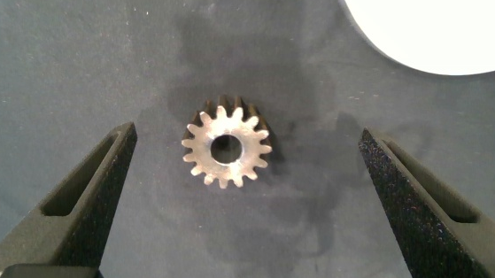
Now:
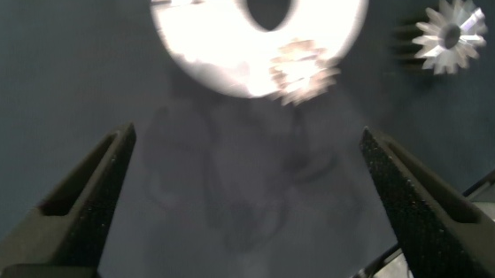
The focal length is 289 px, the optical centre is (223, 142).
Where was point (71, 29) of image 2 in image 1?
out of view
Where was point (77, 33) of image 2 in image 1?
out of view
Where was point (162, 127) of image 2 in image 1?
[288, 104]
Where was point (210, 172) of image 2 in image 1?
[337, 172]
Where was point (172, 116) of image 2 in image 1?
[306, 90]
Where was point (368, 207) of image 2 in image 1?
out of view
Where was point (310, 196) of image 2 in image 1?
hidden
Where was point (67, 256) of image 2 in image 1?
on the gripper
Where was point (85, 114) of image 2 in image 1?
[186, 72]
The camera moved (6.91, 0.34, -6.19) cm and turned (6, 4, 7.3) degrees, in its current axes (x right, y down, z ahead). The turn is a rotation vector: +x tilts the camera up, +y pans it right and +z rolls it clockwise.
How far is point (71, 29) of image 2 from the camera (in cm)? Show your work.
Match in image 1: out of view, so can't triangulate
Depth: about 19.6 cm
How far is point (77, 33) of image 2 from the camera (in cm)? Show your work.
Match in image 1: out of view, so can't triangulate
Depth: about 19.7 cm
